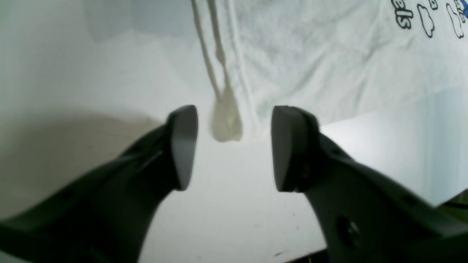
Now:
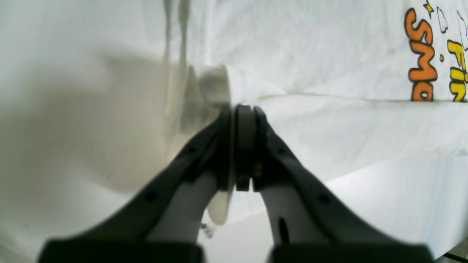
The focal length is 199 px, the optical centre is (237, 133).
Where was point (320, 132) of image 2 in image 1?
[280, 65]
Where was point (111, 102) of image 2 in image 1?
[60, 59]
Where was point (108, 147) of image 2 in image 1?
[64, 101]
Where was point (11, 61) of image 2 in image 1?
out of view
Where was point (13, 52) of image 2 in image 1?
out of view
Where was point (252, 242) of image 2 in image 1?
[227, 182]
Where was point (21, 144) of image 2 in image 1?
out of view
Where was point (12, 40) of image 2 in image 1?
out of view
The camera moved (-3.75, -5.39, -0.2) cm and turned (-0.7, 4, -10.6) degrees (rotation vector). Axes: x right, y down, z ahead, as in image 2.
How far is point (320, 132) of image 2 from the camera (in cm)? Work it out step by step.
Same point in image 1: (280, 65)
Lens distortion: small
Without the rotation = (280, 65) rotated by (0.7, -4, 10.6) degrees = (278, 71)
Disparity in y = 71 - 132 = -61 px
Pixels from centre = 71 - 133 = -62 px
Depth = (focal length · move down - pixels from centre · move ahead) / disparity = (199 · (-5.39) - (-62) · (-0.2)) / (-61) = (-1072.61 - 12.4) / (-61) = -1085.01 / (-61) = 17.8 cm
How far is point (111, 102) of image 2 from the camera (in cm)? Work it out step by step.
Same point in image 1: (60, 59)
Lens distortion: small
Without the rotation = (60, 59) rotated by (0.7, -4, 10.6) degrees = (51, 16)
Disparity in y = 16 - 102 = -86 px
Pixels from centre = 16 - 133 = -117 px
Depth = (focal length · move down - pixels from centre · move ahead) / disparity = (199 · (-5.39) - (-117) · (-0.2)) / (-86) = (-1072.61 - 23.4) / (-86) = -1096.01 / (-86) = 12.7 cm
